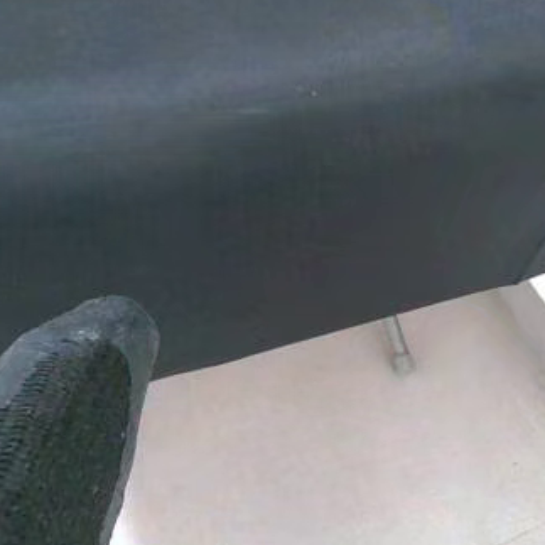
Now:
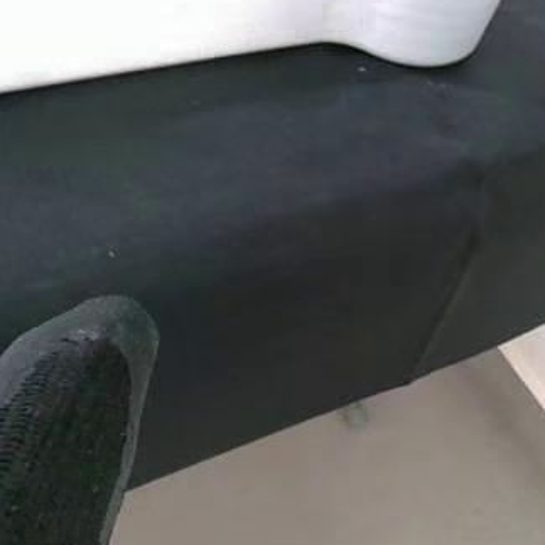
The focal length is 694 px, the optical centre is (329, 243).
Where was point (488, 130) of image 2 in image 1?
out of view
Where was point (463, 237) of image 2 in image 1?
out of view
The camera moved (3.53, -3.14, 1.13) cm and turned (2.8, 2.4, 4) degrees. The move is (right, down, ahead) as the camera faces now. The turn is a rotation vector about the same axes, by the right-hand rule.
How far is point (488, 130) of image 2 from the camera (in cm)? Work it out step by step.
Match in image 1: out of view, so can't triangulate
Depth by eye ≈ 22.7 cm
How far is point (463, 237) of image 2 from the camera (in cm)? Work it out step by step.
Match in image 1: out of view, so can't triangulate
Depth by eye ≈ 22.2 cm
